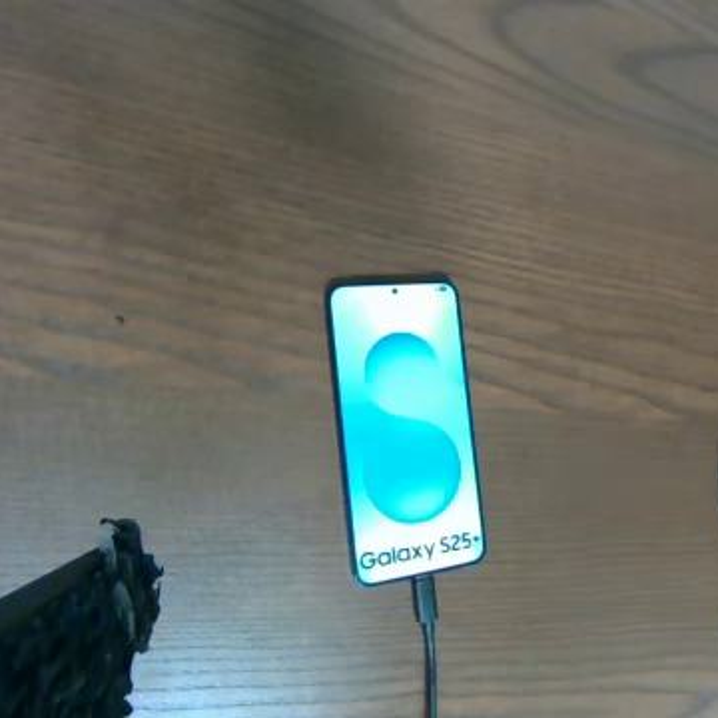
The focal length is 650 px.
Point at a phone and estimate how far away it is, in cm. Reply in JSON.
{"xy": [395, 346], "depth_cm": 34.7}
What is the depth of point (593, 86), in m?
0.436
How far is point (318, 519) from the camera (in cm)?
33.1
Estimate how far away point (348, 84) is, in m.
0.364
